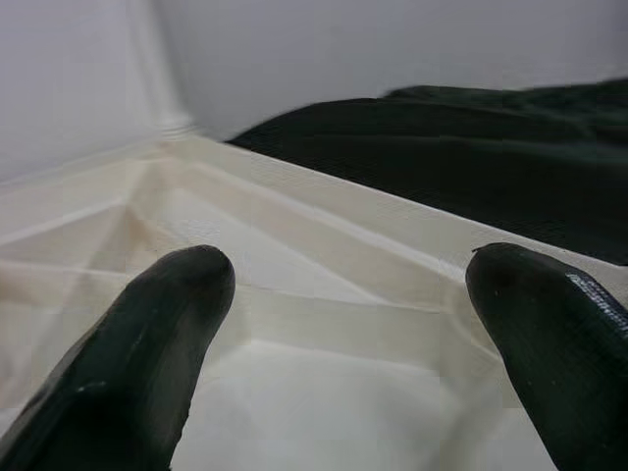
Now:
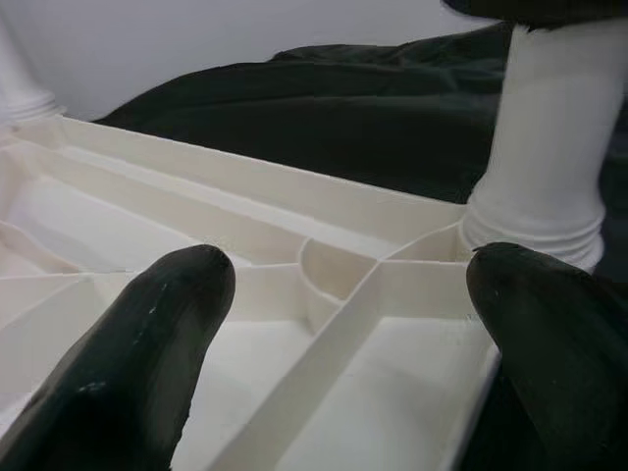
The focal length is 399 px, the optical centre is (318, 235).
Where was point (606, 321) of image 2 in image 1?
on the gripper
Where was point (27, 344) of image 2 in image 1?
hidden
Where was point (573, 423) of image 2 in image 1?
on the gripper
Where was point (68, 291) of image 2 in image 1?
hidden
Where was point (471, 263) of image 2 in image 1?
on the gripper
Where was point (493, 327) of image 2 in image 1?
on the gripper
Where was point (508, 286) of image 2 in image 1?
on the gripper
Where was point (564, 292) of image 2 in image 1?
on the gripper
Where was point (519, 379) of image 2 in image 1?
on the gripper
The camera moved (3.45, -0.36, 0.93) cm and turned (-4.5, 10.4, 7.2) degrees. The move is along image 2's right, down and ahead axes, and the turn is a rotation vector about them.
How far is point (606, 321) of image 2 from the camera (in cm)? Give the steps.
Same point in image 1: it moves with the camera, so can't triangulate
Depth ~ 6.4 cm
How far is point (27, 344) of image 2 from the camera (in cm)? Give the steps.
Same point in image 1: hidden, so can't triangulate
Depth ~ 15.8 cm
